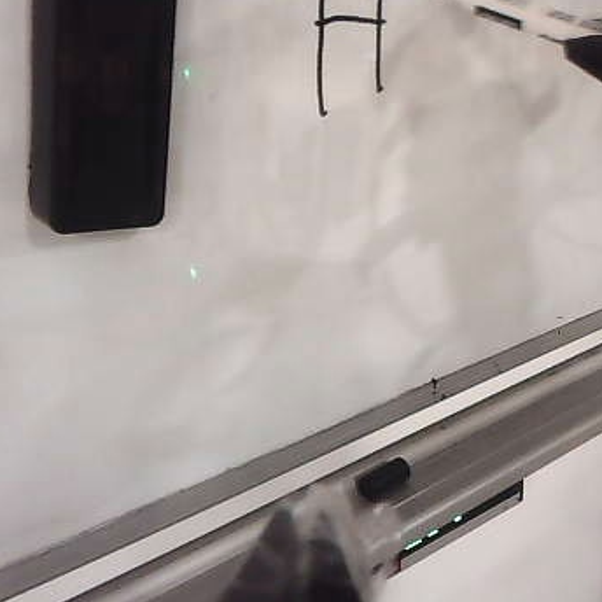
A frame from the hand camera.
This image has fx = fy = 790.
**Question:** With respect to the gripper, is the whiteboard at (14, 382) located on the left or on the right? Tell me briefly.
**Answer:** Left!

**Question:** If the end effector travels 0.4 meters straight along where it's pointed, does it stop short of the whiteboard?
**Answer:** nope

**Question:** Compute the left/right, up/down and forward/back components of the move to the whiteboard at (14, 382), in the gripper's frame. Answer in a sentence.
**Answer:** Move 0.153 meters to the left, 0.158 meters down and 0.211 meters forward.

